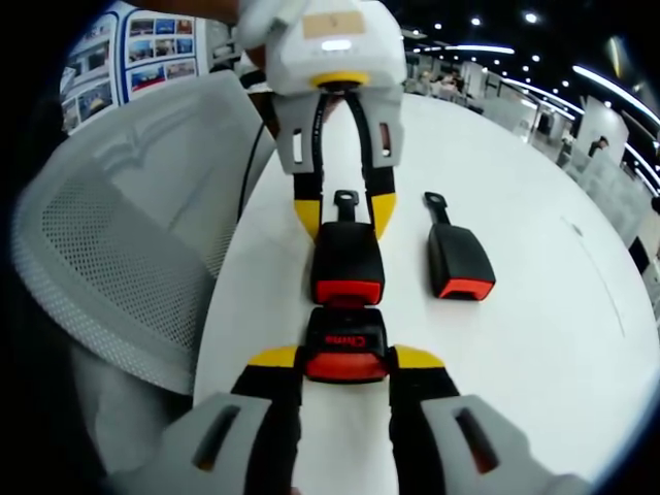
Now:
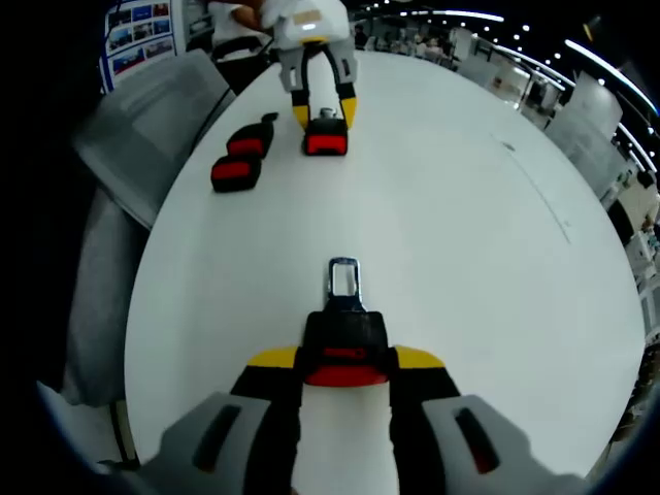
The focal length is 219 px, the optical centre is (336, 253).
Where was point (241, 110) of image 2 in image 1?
hidden
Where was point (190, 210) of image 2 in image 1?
hidden
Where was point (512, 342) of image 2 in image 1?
out of view
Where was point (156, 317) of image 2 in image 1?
out of view
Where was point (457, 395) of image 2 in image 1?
on the gripper
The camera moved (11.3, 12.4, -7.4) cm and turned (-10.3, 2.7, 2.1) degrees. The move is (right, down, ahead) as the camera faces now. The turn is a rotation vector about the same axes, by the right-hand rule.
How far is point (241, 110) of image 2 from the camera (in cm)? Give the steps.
In image 1: hidden, so can't triangulate
Depth ≈ 35.0 cm
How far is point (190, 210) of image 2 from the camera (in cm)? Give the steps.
In image 1: hidden, so can't triangulate
Depth ≈ 20.1 cm
